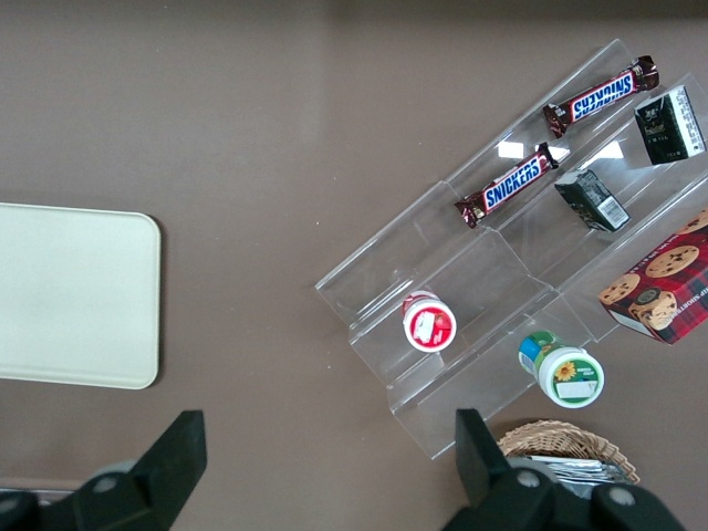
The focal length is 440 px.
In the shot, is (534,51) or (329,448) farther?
(329,448)

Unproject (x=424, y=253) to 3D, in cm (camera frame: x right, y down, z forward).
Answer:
(8.6, -1.1, 59.5)

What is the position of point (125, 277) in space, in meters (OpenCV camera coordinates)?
(-0.329, 0.021, 0.616)

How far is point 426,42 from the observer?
1.853ft

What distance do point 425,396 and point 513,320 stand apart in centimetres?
14.0

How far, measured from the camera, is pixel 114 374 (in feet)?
2.088

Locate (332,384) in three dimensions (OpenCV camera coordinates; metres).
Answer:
(-0.040, 0.173, 0.621)

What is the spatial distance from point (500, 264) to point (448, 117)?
208mm

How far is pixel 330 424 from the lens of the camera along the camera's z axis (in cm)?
62.9

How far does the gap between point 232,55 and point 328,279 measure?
0.319 m

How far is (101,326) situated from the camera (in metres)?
0.629

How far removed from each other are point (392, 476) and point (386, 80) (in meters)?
0.550

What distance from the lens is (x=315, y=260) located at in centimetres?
60.3

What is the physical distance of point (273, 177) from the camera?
592 mm

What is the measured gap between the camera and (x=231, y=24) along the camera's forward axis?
1.878 ft

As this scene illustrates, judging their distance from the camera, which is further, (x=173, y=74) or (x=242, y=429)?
(x=242, y=429)

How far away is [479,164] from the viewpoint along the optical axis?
1.895ft

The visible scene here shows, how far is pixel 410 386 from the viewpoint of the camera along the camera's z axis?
0.538 metres

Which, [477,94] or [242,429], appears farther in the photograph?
[242,429]

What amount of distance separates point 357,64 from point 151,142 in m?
0.296

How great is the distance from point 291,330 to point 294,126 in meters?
0.278
